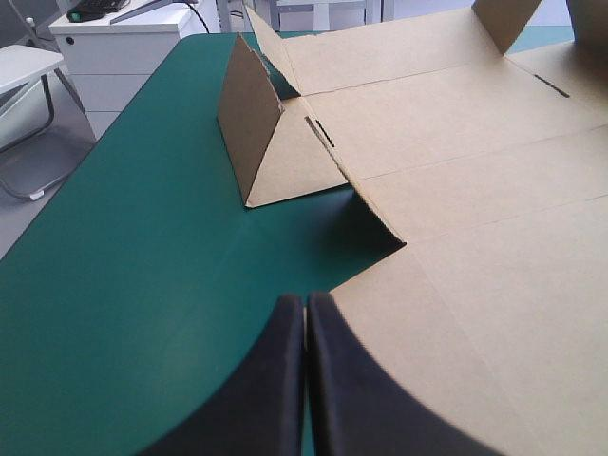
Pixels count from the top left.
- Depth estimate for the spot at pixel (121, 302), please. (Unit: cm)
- 35.2 cm
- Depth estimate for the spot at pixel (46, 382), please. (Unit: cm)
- 30.6 cm
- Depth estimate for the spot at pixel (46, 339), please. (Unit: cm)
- 33.0 cm
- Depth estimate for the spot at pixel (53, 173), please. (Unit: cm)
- 221.6 cm
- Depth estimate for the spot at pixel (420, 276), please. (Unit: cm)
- 35.6 cm
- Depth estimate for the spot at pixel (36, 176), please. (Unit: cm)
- 220.5 cm
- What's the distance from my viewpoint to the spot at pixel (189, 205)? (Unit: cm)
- 43.2 cm
